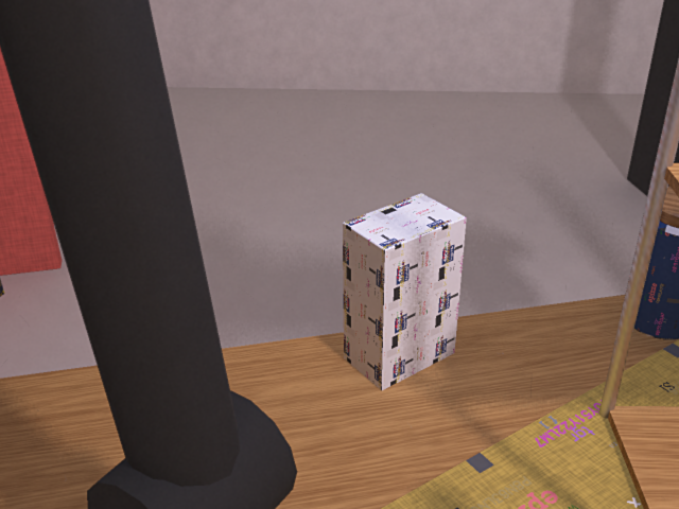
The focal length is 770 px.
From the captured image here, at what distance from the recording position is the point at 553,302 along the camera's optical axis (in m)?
1.971

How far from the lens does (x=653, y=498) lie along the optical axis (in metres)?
0.642

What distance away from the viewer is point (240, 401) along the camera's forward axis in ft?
1.449

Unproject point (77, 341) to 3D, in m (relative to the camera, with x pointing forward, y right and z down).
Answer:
(1.849, -0.633, 0.212)

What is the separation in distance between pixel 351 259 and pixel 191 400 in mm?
377

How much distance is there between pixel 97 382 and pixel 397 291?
32.5 centimetres

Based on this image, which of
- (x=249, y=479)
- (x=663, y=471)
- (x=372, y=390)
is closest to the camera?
(x=249, y=479)

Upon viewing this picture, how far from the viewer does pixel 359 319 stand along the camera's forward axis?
2.500 feet

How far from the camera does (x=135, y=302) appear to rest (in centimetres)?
34.1

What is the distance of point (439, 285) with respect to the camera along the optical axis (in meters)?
0.755

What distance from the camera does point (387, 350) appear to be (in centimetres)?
74.9

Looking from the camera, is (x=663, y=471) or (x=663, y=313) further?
(x=663, y=313)

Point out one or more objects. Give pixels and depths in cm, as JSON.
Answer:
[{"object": "jar", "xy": [677, 275], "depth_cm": 78.7}, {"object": "box", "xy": [401, 287], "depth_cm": 72.1}]

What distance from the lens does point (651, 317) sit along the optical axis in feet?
2.698

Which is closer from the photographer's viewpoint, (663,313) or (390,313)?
(390,313)

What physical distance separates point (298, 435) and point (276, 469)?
0.293 meters

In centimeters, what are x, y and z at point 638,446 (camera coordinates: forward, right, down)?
(69.1, 26.4, 17.0)

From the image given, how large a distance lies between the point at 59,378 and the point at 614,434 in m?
0.549
